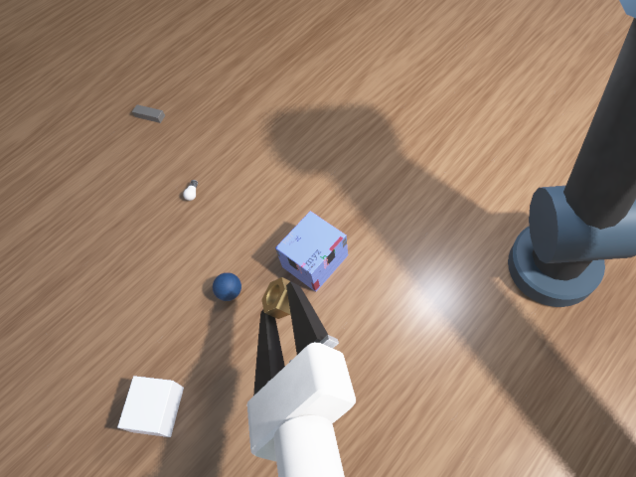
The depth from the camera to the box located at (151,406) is 609 mm.
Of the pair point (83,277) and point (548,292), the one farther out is point (83,277).
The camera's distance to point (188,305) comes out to 714 mm.
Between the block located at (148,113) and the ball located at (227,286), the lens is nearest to the ball.
